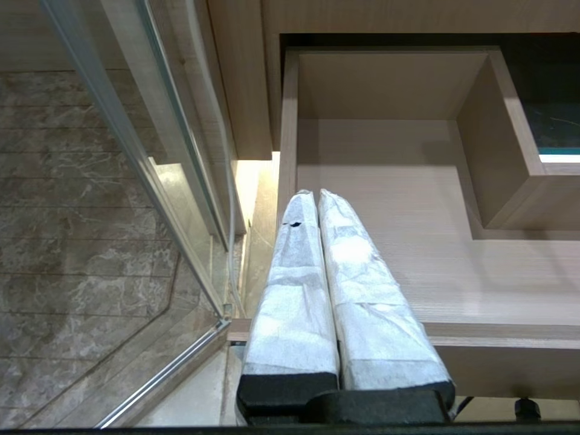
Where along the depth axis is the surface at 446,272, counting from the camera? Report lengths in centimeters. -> 47.4 centimeters
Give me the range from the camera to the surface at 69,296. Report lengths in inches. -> 27.1 inches
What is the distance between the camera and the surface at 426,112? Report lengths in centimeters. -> 58.7 centimeters
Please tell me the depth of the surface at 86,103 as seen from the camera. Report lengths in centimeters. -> 91.3 centimeters
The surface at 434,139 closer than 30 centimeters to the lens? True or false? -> false
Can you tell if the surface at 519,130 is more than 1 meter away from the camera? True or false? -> false
